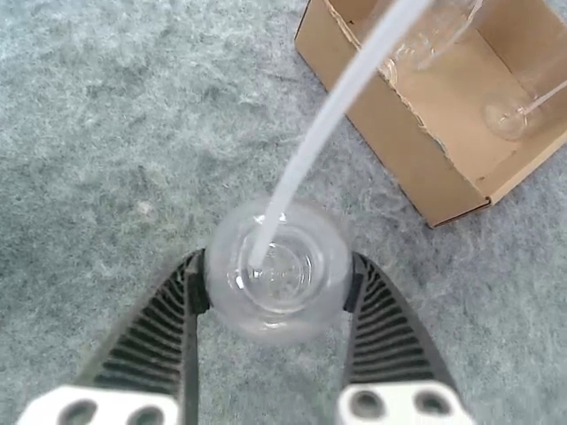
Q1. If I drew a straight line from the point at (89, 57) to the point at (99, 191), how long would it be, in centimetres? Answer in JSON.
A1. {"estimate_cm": 9.2}

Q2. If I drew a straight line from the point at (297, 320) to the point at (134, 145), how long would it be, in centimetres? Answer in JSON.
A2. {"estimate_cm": 17.4}

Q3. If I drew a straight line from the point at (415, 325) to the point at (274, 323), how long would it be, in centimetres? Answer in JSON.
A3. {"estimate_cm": 4.3}

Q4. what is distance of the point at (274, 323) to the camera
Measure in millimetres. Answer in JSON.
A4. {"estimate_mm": 124}

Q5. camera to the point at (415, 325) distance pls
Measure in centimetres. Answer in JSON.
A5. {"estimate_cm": 10.2}

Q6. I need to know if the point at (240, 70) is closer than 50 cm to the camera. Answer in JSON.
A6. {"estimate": true}

